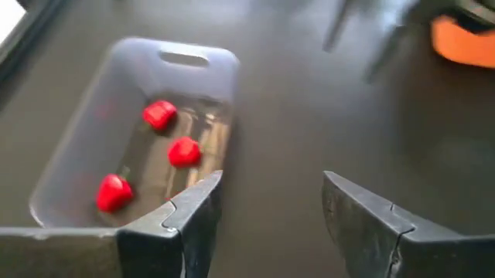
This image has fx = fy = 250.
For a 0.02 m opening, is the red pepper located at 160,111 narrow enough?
nope
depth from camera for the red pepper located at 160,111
approximately 29.1 cm
